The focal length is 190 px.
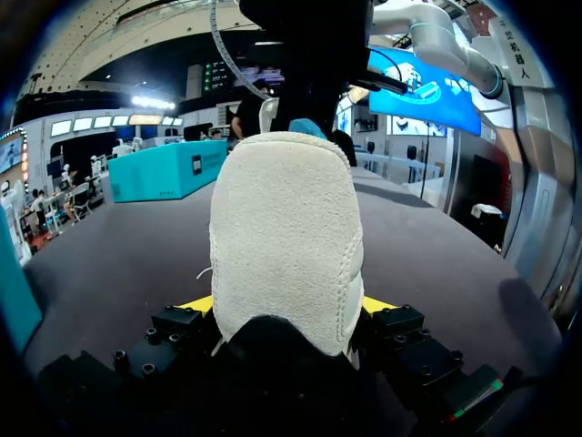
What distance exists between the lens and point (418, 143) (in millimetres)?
2949

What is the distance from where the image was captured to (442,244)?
0.737ft

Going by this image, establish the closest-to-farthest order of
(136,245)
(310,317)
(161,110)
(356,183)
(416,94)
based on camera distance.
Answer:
(310,317) → (136,245) → (356,183) → (416,94) → (161,110)

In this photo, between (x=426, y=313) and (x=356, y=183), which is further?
(x=356, y=183)

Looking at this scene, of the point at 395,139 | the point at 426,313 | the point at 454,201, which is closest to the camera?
the point at 426,313

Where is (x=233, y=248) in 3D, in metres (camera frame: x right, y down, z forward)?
(-0.020, 0.009, 0.068)

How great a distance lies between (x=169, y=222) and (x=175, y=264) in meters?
0.141

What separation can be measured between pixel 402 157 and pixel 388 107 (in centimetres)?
291.2

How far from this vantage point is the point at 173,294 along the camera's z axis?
145mm

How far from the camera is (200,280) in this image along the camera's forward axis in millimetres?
167

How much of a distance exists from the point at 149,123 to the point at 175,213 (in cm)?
650.1

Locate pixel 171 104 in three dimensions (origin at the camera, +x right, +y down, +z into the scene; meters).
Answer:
(-3.720, -3.753, 4.367)

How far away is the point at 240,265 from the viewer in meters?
0.067

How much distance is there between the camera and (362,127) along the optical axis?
475.7 centimetres

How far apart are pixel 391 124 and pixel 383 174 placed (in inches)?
52.37

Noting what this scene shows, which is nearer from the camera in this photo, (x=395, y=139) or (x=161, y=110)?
(x=395, y=139)

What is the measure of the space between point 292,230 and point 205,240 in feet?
0.683

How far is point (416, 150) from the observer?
302.5cm

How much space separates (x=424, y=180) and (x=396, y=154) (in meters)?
2.662

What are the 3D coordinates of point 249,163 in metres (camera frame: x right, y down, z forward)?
(-0.015, -0.022, 0.068)

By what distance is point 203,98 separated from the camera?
4.539m

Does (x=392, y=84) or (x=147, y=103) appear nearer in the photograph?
(x=392, y=84)

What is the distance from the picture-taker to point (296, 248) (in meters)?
0.065
